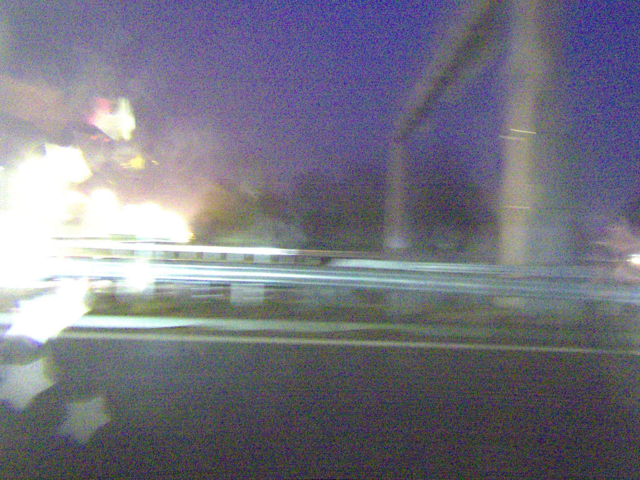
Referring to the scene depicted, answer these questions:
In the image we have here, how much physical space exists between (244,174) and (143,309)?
2872cm

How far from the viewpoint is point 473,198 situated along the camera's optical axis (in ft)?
102

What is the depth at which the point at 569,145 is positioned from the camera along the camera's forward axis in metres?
6.73

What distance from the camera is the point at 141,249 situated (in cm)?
2144

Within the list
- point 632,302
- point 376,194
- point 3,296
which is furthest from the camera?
point 376,194

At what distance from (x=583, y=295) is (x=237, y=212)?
1099 inches

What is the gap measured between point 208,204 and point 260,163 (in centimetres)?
1797

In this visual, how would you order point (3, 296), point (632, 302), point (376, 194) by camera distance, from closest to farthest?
point (632, 302) → point (3, 296) → point (376, 194)

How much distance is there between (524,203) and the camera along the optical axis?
6.83 m

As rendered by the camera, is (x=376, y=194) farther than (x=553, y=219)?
Yes

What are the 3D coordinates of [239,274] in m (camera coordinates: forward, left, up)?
(6.72, 1.37, -0.56)

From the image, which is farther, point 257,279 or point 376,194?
point 376,194

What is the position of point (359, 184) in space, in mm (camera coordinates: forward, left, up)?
(33879, -3371, 4622)

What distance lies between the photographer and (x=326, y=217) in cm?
3891

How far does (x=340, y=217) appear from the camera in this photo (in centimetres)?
3554

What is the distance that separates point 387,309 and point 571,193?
147 inches

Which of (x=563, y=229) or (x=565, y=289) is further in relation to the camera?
(x=563, y=229)

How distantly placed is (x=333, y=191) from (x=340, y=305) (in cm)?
3144

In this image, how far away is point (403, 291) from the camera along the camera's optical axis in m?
6.48

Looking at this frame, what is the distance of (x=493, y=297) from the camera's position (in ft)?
21.1

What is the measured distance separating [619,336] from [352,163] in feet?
106

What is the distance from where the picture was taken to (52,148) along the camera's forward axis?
23715mm

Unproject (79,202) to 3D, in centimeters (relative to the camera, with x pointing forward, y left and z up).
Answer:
(2478, 1496, 223)
